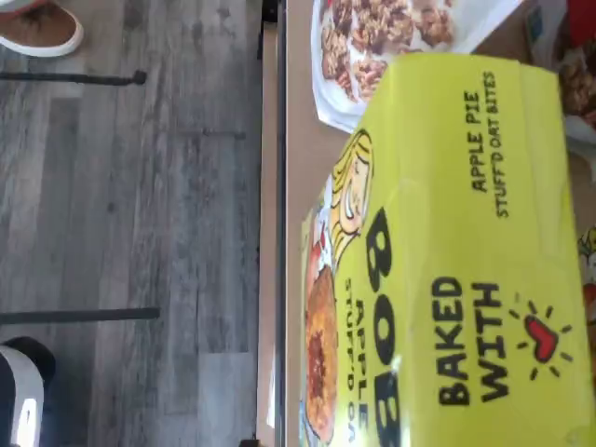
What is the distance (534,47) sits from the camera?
1.094 feet

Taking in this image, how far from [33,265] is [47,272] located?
2.7 centimetres

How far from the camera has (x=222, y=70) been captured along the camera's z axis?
1129 millimetres

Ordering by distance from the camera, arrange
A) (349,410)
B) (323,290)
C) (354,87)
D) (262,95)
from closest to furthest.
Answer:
1. (349,410)
2. (323,290)
3. (354,87)
4. (262,95)

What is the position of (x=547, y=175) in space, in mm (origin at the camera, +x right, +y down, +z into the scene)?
(61, -15, 143)

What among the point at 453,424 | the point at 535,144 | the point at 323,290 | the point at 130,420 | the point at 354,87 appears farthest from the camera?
the point at 130,420

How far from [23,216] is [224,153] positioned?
372 millimetres

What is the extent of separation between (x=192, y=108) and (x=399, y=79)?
1.000 meters

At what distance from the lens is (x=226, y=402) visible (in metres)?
0.938

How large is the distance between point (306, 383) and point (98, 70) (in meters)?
1.025

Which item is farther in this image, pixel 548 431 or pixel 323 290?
pixel 323 290

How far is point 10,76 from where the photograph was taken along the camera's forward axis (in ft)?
3.545

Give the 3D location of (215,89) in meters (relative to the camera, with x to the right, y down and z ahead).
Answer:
(-0.179, -0.285, 1.114)

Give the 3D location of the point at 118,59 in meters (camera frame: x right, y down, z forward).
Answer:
(-0.369, -0.343, 1.113)

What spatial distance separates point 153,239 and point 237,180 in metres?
0.191

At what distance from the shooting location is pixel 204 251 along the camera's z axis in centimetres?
101.2

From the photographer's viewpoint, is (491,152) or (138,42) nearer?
(491,152)

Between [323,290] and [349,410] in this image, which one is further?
[323,290]

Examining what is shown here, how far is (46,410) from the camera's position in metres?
0.906

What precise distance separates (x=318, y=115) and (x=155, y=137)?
824 mm

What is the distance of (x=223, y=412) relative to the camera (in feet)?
3.061

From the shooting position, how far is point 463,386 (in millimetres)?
125

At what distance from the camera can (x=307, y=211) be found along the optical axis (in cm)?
29.6
